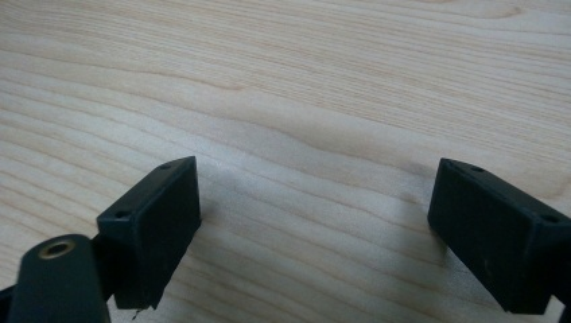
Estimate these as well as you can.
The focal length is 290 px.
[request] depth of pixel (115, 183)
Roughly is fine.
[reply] 11 cm
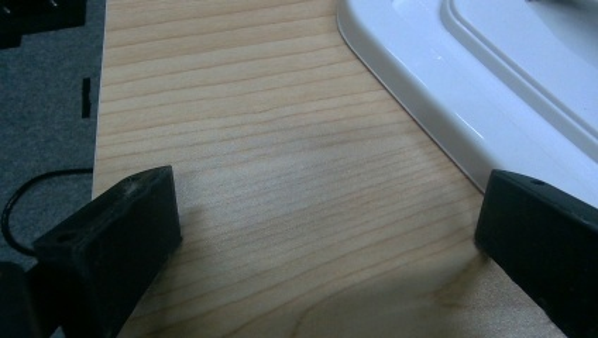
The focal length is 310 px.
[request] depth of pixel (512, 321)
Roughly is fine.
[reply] 9 cm
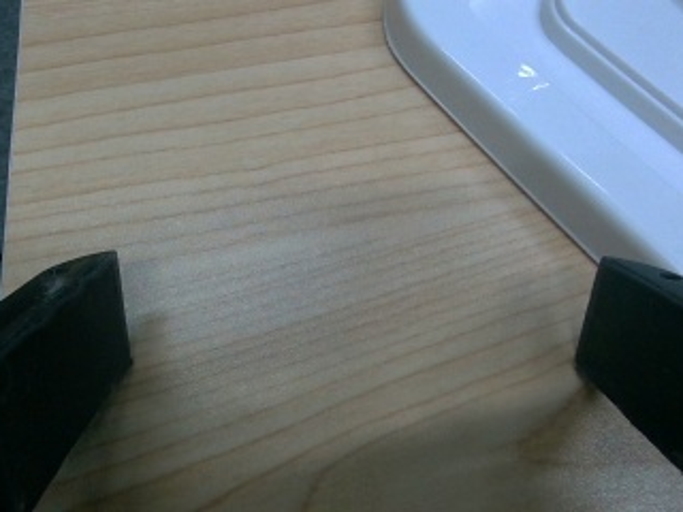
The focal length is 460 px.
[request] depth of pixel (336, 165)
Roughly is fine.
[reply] 12 cm
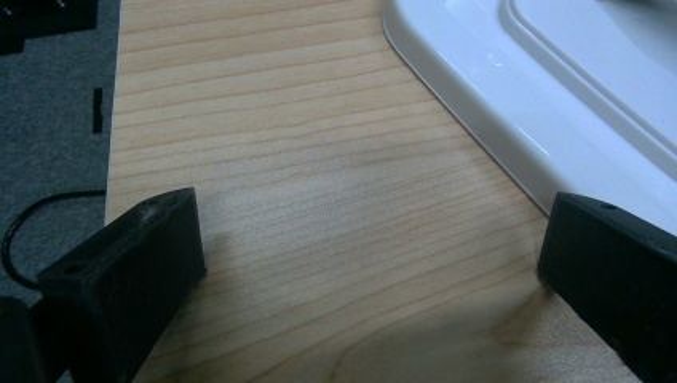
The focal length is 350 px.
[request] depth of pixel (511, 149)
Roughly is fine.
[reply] 11 cm
